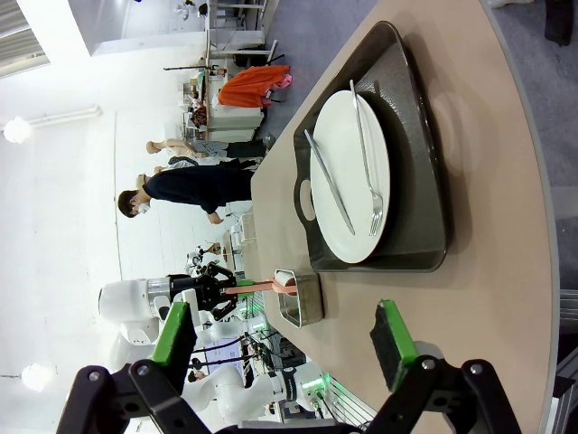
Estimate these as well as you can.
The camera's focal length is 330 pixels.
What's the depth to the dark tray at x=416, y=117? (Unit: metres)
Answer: 0.339
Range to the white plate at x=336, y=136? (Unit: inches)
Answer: 20.2
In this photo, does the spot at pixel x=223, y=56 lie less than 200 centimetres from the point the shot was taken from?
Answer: Nope
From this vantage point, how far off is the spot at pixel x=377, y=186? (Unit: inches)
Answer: 16.0
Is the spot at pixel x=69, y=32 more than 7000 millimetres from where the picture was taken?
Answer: Nope
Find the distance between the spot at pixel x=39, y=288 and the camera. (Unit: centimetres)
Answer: 364.1
